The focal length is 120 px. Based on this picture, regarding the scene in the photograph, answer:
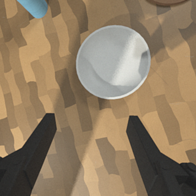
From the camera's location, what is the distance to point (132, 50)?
0.18 meters

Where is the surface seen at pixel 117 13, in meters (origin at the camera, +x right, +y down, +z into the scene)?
(0.029, -0.133, 0.186)

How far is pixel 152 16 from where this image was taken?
17.9 centimetres

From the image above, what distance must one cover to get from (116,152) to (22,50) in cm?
24.8

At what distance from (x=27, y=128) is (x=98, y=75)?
16.7cm

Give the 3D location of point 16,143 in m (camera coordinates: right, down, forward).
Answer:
(-0.159, 0.088, 0.216)

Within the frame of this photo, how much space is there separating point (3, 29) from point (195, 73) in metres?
0.34

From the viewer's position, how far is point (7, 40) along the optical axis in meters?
0.21

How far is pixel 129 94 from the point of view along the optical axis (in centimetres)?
18.6

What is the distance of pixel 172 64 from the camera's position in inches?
6.99

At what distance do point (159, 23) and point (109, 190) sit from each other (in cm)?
27.5

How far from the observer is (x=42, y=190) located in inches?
8.31

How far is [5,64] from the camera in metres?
0.21

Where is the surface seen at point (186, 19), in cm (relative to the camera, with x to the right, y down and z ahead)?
(12.6, -11.2, 17.4)

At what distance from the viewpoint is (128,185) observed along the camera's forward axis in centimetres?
19.0

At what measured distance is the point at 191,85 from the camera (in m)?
0.17

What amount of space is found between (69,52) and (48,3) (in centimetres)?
9.6
